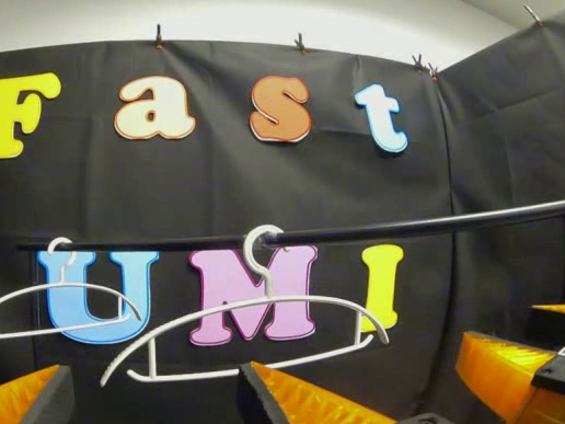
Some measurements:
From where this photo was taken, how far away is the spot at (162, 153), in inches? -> 34.7 inches
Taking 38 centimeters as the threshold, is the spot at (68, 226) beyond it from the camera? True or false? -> true
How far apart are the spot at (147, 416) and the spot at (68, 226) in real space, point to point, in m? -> 0.652 meters
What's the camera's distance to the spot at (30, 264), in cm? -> 71.5 centimeters
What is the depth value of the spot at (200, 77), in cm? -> 95.5 centimeters
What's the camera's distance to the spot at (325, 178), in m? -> 1.023 meters
